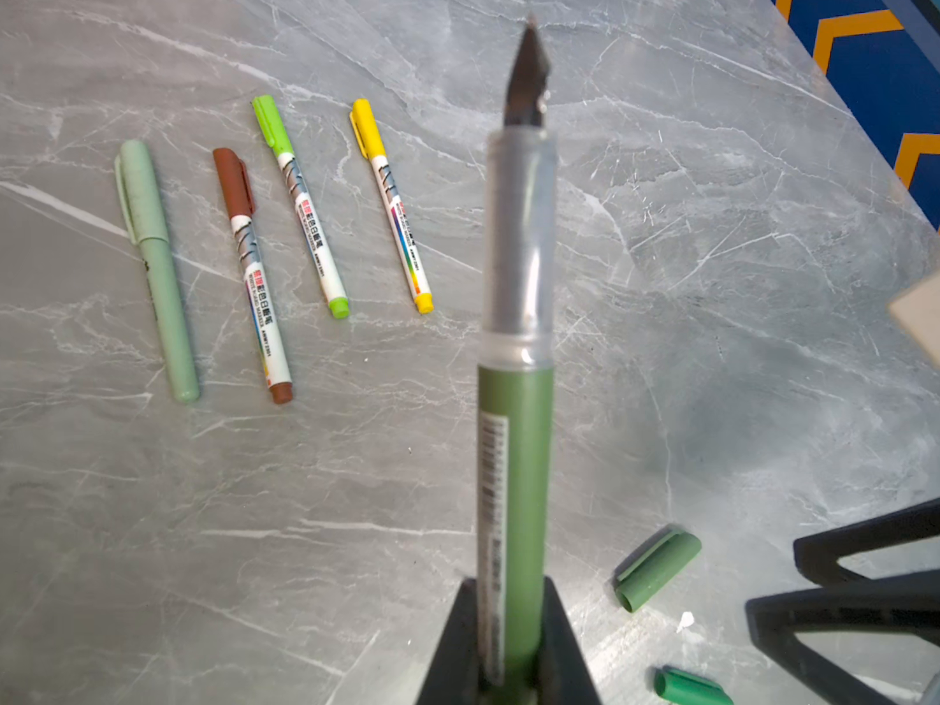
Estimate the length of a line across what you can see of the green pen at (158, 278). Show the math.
Actual span ≈ 13.6 cm
Edges: (126, 141), (187, 401)
Span in pixels = √((187 - 126)² + (401 - 141)²) = 267 px
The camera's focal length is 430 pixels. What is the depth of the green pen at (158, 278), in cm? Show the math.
Distance from the camera = focal length × actual span / span in pixels = 430 × 13.6 / 267 = 21.9 cm
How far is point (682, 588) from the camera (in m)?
0.245
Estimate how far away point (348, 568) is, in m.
0.202
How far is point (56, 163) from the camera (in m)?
0.221
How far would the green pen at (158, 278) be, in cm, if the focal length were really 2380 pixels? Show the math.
Distance from the camera = focal length × actual span / span in pixels = 2380 × 13.6 / 267 = 121.2 cm
